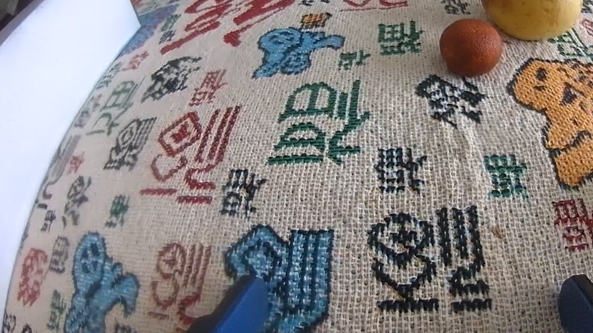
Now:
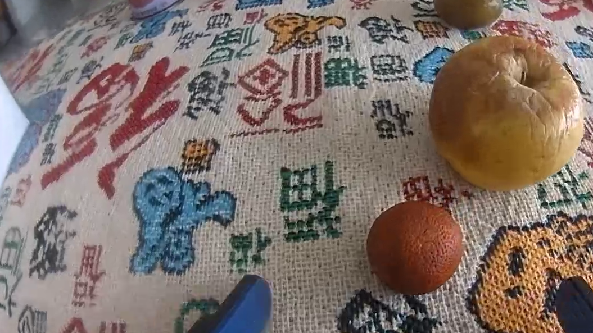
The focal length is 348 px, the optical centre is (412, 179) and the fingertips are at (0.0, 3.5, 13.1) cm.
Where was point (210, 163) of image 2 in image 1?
[324, 23]
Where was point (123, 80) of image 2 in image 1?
out of view
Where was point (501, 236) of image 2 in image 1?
[530, 62]
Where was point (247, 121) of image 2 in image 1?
[351, 4]
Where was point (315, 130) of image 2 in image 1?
[403, 7]
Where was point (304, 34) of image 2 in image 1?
out of view
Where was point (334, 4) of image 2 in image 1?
out of view
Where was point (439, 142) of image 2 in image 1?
[487, 7]
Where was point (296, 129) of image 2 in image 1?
[389, 7]
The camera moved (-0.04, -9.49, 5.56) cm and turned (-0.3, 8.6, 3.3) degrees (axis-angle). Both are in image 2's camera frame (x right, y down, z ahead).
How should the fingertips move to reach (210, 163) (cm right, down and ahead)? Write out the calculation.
In image 1: (324, 23)
Lens distortion: too large to triangulate
Depth ≈ 14.6 cm
Right of the camera ≈ -9.6 cm
Down from the camera ≈ -0.8 cm
Offset = (right, down, depth) − fingertips = (-9.6, -0.8, 14.6) − (0.0, 3.5, 13.1) = (-9.6, -4.3, 1.5) cm
Between the fingers? no
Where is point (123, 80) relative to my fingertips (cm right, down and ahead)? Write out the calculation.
In image 1: out of view, so can't triangulate
Depth ≈ 18.0 cm
Right of the camera ≈ -21.0 cm
Down from the camera ≈ -7.2 cm
Offset = (right, down, depth) − fingertips = (-21.0, -7.2, 18.0) − (0.0, 3.5, 13.1) = (-21.0, -10.7, 4.9) cm
Between the fingers? no
